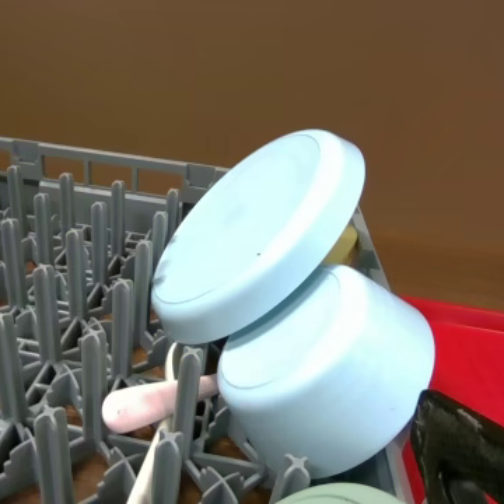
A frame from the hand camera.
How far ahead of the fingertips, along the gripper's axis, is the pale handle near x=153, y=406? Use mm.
For the fingertips to be even with the pale handle near x=153, y=406, the arm must advance 108 millimeters.

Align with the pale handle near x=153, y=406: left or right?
Relative to the end effector, the pale handle near x=153, y=406 falls on the left.

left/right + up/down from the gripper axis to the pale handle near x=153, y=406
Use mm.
The in-plane displacement from the gripper axis to the pale handle near x=153, y=406 amounts to 22 millimeters left and 105 millimeters down.

